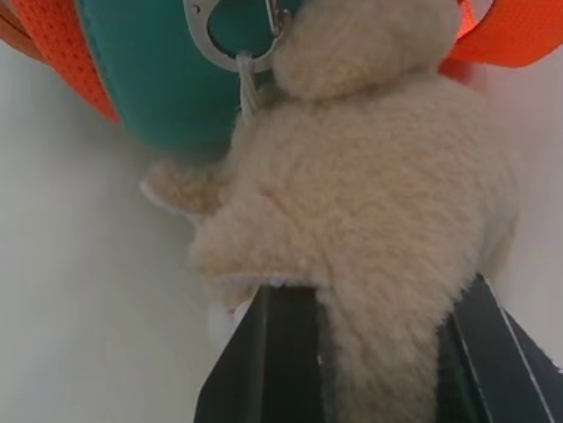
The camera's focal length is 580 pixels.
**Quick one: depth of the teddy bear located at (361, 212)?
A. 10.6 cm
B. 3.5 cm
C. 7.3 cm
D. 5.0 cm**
C. 7.3 cm

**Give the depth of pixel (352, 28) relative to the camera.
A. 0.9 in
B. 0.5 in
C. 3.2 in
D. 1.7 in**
C. 3.2 in

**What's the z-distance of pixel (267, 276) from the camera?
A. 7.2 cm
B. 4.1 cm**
A. 7.2 cm

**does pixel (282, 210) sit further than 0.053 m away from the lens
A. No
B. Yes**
B. Yes

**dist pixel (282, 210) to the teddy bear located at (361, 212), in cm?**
1.0 cm

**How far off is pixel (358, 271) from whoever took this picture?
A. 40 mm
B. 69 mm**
B. 69 mm

